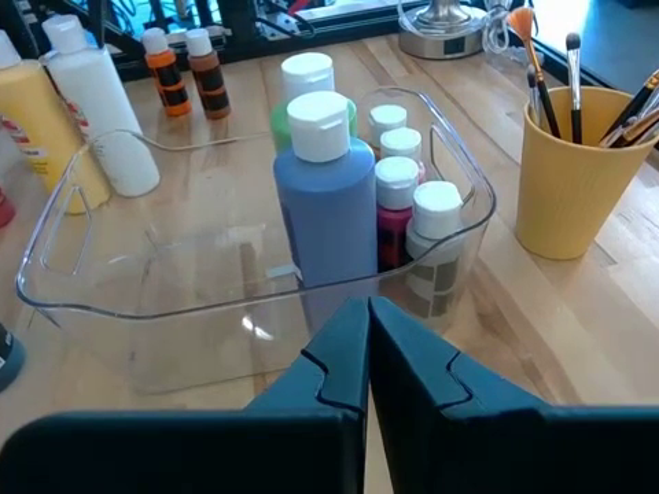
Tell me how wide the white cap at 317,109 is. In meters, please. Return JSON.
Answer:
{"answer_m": 0.026}
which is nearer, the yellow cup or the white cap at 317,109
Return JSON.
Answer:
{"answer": "white cap"}
